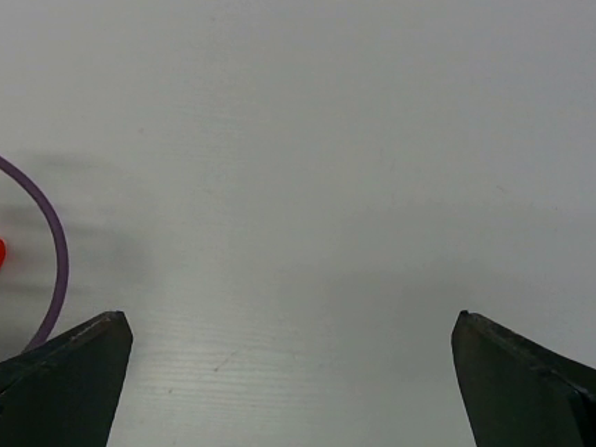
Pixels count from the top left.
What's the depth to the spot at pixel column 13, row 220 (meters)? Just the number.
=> 0.428
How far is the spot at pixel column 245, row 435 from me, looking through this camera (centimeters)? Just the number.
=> 37.0
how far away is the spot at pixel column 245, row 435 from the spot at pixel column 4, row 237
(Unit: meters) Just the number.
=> 0.243
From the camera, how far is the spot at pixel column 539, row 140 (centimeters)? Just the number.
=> 46.3
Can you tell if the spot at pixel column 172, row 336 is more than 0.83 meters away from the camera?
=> no
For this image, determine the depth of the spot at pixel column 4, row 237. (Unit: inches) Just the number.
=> 16.6
